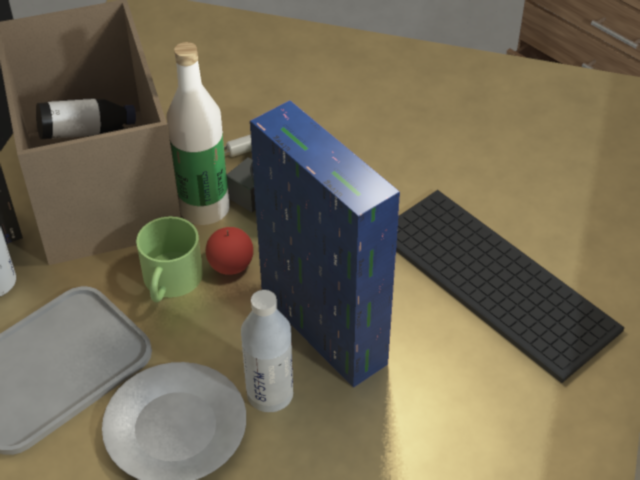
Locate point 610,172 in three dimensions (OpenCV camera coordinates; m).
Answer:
(0.457, -0.106, 1.735)

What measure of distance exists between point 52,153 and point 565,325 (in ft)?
2.394

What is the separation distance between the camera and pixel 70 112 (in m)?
1.626

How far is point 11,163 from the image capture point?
5.764 feet

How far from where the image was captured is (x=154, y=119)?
158.8 cm

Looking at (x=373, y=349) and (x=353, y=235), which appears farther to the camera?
(x=373, y=349)

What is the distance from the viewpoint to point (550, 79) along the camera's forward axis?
6.199 feet

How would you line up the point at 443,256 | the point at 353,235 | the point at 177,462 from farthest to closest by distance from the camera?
the point at 443,256
the point at 177,462
the point at 353,235

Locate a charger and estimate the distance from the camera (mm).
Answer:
(238, 146), 1748 mm

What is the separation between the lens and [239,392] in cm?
143.9

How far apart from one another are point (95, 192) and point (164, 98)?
0.371 m

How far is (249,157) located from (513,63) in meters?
0.507

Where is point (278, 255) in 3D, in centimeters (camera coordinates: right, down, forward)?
(-5.5, 2.0, 145.2)

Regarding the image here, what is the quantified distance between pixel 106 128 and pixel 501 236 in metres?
0.610

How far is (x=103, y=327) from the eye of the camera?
5.019ft

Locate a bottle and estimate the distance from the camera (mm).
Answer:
[267,354], 1345 mm

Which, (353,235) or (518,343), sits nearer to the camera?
(353,235)

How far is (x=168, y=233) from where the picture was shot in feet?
5.225

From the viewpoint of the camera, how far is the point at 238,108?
1843mm
